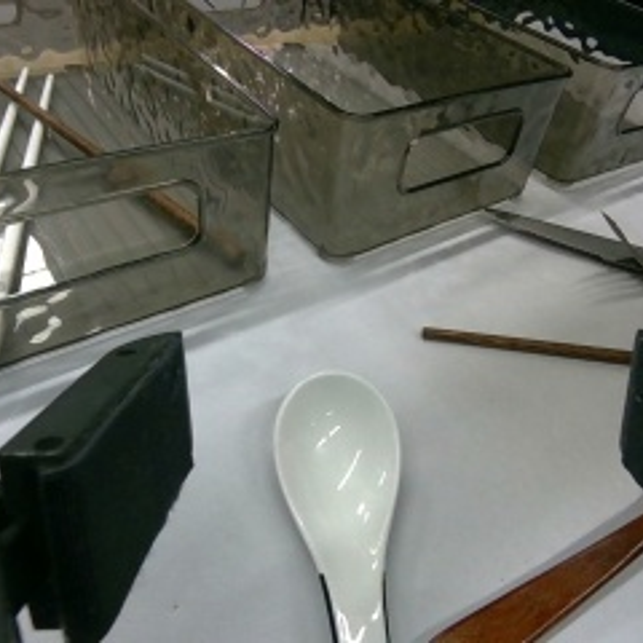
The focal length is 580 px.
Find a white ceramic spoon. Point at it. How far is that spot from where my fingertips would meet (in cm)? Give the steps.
Where the fingertips would meet: pixel (410, 359), depth ≈ 11.4 cm
White ceramic spoon: pixel (336, 464), depth ≈ 19.1 cm
Forward = object depth - fingertip depth = 19.1 - 11.4 = 7.7 cm
Right of the fingertips ≈ -1.8 cm
Down from the fingertips ≈ 4.0 cm
Straight-line distance = sqrt(forward^2 + right^2 + down^2) = sqrt(7.7^2 + (-1.8)^2 + 4.0^2) = 8.9 cm
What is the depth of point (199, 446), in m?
0.20
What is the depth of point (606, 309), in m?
0.29
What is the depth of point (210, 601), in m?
0.17
